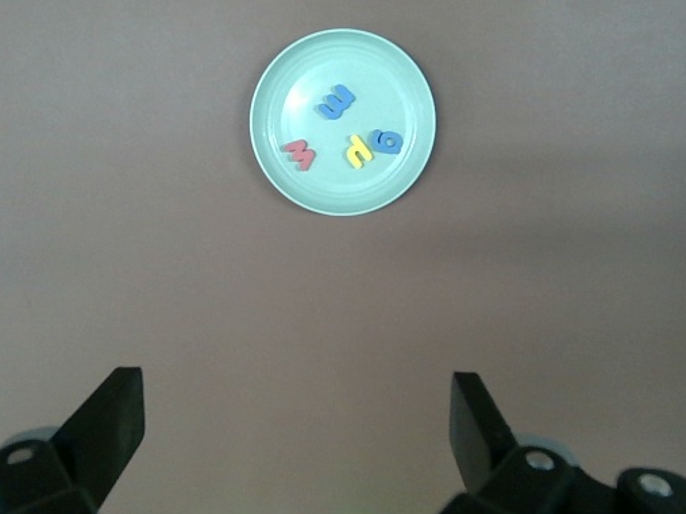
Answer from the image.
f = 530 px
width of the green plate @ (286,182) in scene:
0.20 m
